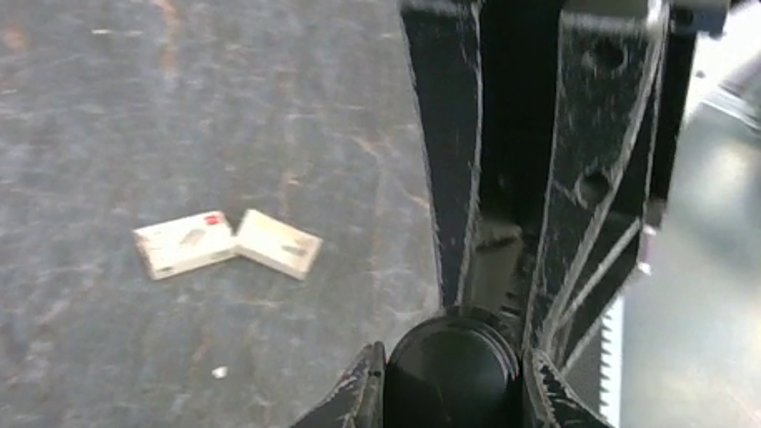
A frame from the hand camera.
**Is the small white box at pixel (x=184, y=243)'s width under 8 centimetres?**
Yes

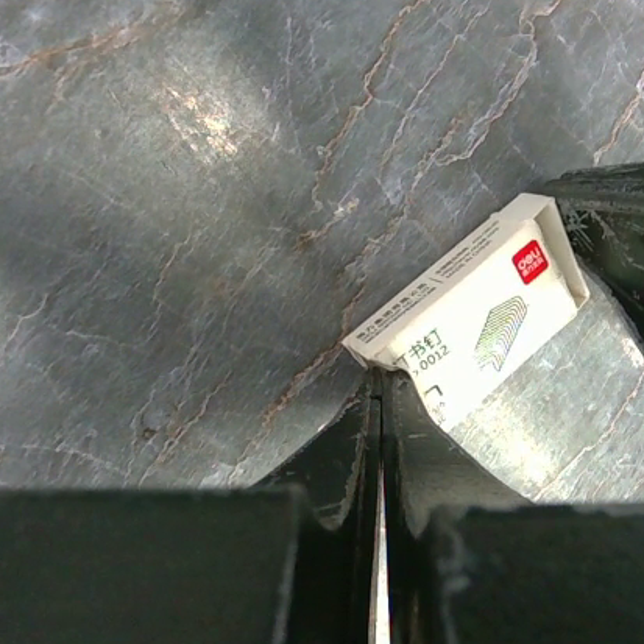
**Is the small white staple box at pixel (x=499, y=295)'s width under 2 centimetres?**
No

